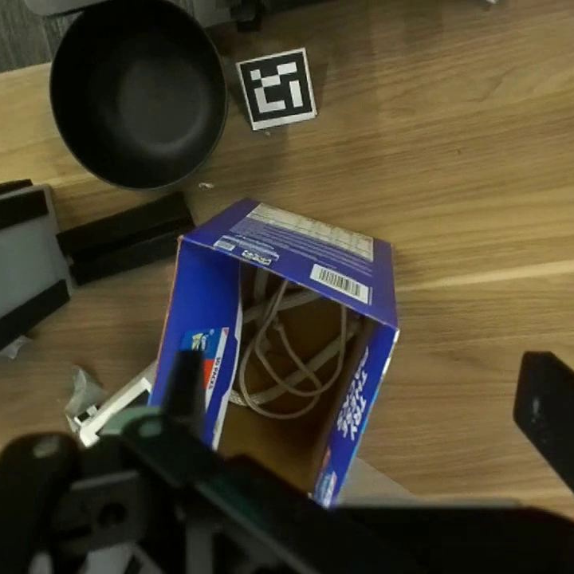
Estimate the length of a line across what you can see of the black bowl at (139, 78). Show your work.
Actual span: about 16.7 cm
Edges: (50, 94), (226, 94)
Apparent span = 226 - 50 = 176 px
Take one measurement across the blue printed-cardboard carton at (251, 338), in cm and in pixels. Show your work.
Actual span: about 16.5 cm
Edges: (169, 310), (380, 382)
Apparent span = sqrt((380 - 169)^2 + (382 - 310)^2) = 223 px
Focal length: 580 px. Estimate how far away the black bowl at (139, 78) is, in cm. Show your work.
Distance from the camera = focal length * actual span / apparent span = 580 * 16.7 / 176 = 55.0 cm
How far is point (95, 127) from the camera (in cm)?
59.5
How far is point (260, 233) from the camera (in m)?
0.488
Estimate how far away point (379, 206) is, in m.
0.603
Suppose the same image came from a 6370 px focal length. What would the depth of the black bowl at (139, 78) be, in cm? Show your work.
Distance from the camera = focal length * actual span / apparent span = 6370 * 16.7 / 176 = 604.4 cm
